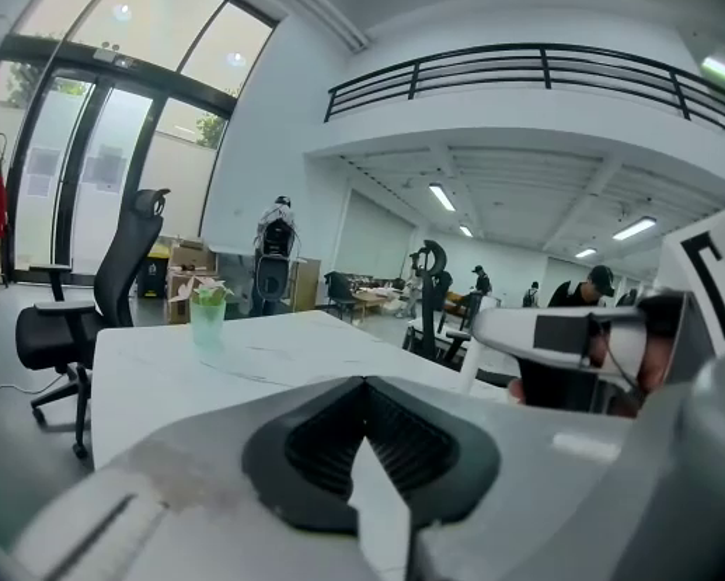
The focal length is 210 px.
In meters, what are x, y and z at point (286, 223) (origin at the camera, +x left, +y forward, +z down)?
(0.746, 1.937, -0.648)

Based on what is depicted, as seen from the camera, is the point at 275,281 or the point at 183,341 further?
the point at 275,281

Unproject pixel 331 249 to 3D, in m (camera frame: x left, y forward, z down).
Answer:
(0.555, 3.720, -0.742)

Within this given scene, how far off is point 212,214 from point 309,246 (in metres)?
1.54

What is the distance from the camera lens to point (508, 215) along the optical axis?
148.19 inches

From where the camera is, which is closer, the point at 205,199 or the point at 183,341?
the point at 183,341

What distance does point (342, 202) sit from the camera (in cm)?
358.6

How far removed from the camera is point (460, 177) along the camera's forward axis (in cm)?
276.9

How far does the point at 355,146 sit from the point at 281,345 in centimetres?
270.4

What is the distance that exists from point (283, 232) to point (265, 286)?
580mm

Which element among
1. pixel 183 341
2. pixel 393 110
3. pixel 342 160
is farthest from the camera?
pixel 342 160

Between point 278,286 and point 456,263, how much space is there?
4.44 metres

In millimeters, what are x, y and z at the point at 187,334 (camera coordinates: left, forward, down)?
(397, 399, 110)

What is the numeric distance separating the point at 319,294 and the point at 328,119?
2.96m

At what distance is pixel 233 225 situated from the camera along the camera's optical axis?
2.45m

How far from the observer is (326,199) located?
10.902 ft

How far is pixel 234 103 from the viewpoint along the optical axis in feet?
6.32

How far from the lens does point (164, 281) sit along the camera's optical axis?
1.95 meters

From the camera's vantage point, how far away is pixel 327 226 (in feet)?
11.54

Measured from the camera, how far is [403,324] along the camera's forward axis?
409.7cm

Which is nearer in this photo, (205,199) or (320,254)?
(205,199)

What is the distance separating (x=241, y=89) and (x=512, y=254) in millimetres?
6051

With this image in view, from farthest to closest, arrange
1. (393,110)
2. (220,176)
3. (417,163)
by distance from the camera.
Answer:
1. (417,163)
2. (220,176)
3. (393,110)
